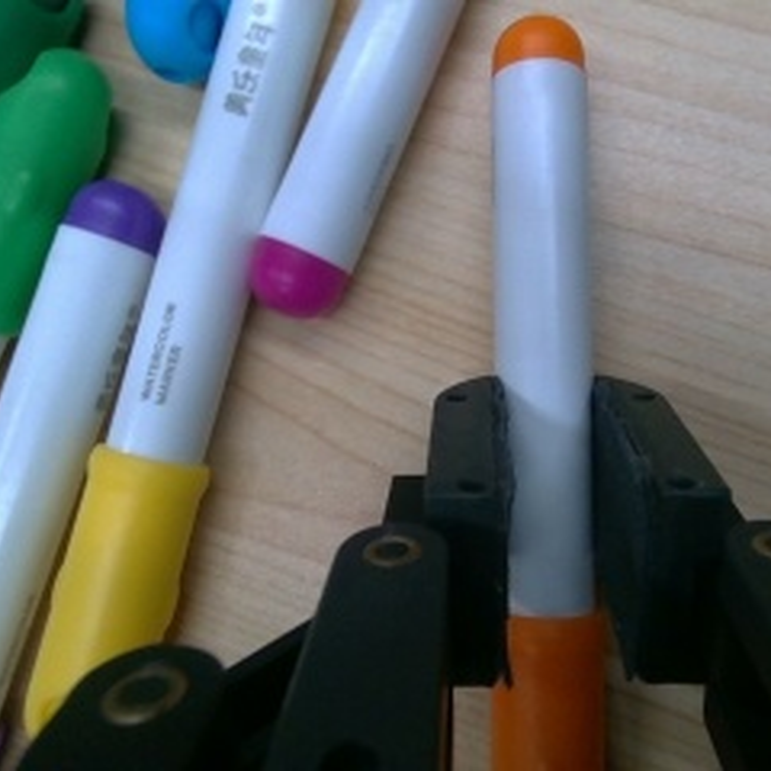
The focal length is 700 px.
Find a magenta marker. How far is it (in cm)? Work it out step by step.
Pixel: (342, 178)
Edges: (305, 129), (394, 166)
Apparent span = sqrt((394 - 305)**2 + (166 - 129)**2) = 96 px
Actual span ~ 1.5 cm
Distance from the camera = focal length * actual span / apparent span = 700 * 1.5 / 96 = 10.9 cm
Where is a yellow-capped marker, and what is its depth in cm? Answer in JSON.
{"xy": [149, 419], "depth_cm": 10.4}
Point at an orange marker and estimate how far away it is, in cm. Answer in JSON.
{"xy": [541, 255], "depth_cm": 8.7}
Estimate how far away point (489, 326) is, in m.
0.115
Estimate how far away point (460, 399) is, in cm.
8.6
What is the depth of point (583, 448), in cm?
8.6
